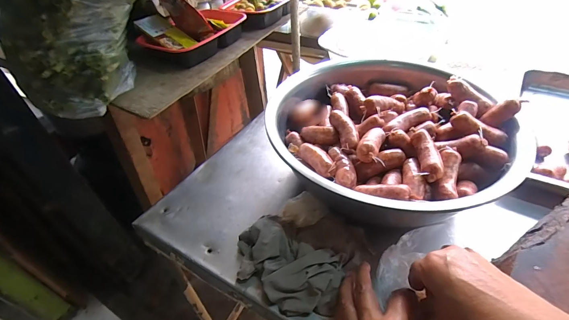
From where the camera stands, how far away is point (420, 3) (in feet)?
3.342

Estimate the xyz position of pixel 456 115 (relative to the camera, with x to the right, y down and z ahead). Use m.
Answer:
(0.248, -0.065, 0.433)

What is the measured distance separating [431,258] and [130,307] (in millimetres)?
1107

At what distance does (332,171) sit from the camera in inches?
16.56

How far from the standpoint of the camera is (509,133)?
1.436ft

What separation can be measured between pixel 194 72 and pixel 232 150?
0.164 metres

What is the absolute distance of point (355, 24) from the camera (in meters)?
0.896

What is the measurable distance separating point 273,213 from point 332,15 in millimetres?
665

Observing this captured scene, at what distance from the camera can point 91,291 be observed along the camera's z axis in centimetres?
102.2

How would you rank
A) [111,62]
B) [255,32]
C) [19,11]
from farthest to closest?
1. [255,32]
2. [111,62]
3. [19,11]

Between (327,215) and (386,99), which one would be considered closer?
(327,215)

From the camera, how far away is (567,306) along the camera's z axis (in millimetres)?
263

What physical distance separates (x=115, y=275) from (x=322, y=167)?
0.987 metres

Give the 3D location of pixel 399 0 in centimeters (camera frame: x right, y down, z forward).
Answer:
(40.9, -56.6, 106.6)

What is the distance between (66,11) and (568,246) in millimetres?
621

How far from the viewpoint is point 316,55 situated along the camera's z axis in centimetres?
95.7

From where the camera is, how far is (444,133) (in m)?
0.450

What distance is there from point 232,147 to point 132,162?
1.045ft

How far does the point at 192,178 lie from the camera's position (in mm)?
550

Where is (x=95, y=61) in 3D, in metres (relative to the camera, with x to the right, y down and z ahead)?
(-0.273, -0.142, 0.436)

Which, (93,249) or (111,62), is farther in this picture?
(93,249)

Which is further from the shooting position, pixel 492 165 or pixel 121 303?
pixel 121 303

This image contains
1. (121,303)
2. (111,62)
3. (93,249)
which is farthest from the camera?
(121,303)
